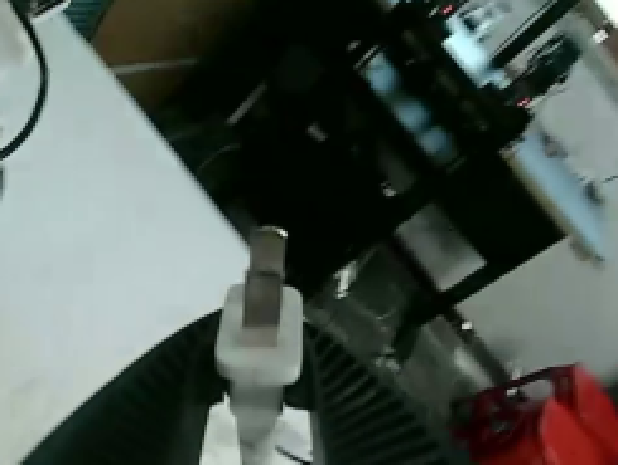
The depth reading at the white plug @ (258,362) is 4.2 in.
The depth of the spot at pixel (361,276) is 69.8 in.
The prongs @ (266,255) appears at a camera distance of 4.3 in.
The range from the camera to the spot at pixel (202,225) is 18.5 in.
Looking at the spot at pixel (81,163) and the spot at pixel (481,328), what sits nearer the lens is the spot at pixel (81,163).
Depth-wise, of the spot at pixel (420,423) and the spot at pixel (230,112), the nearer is the spot at pixel (420,423).
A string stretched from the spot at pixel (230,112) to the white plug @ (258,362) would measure 69.9 in.
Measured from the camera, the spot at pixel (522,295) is 87.3 in away.
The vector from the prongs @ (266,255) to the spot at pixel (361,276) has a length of 65.9 in.
